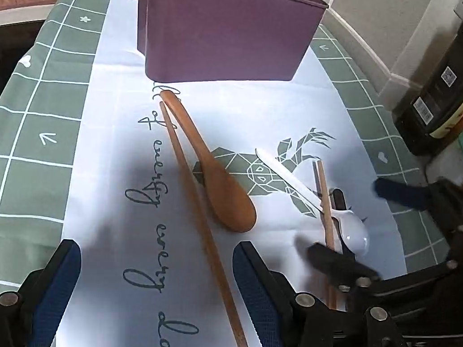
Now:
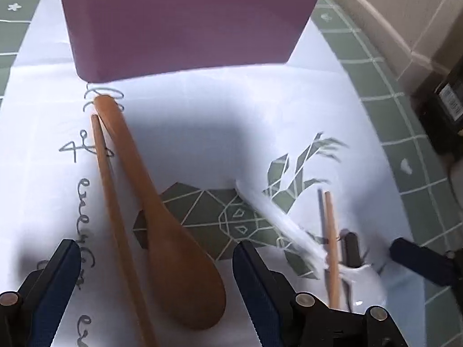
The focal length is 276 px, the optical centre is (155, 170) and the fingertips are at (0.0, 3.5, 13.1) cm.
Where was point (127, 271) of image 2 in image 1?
[191, 196]
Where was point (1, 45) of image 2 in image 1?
[80, 47]
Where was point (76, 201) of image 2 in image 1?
[153, 153]
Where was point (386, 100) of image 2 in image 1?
[367, 109]
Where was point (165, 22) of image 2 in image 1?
[213, 46]
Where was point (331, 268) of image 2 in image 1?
[325, 211]
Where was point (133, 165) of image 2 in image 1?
[192, 134]
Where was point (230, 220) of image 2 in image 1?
[254, 172]
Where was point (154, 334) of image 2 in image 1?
[211, 234]
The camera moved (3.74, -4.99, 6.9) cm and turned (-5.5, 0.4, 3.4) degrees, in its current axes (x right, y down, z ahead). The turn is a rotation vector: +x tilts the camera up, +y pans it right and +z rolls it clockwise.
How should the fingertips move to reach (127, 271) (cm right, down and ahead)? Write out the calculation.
Same point in image 1: (191, 196)
Lens distortion: small
With the camera's turn undone = (191, 196) rotated by (5.5, -0.4, -3.4) degrees = (190, 167)
Parallax in y = 167 - 271 = -104 px
Pixels from centre = 167 - 170 = -3 px
Depth = (focal length · move down - pixels from centre · move ahead) / parallax = (276 · (-4.99) - (-3) · 6.9) / (-104) = (-1377.24 - (-20.7)) / (-104) = -1356.54 / (-104) = 13.0 cm
Right of the camera ≈ -1.4 cm
Down from the camera ≈ 5.0 cm
From the fingertips = (right, down, depth) - fingertips = (-1.4, 5.0, 13.0) - (0.0, 3.5, 13.1) = (-1.4, 1.5, -0.1) cm
Would closing now pinch that exact spot? maybe
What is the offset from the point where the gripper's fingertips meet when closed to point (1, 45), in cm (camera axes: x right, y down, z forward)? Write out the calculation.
Same point in image 1: (80, 47)
Lens distortion: too large to triangulate
Depth ≈ 18.9 cm
Right of the camera ≈ -13.0 cm
Down from the camera ≈ -10.5 cm
From the fingertips = (right, down, depth) - fingertips = (-13.0, -10.5, 18.9) - (0.0, 3.5, 13.1) = (-13.0, -14.0, 5.8) cm
Would closing now pinch that exact spot? no
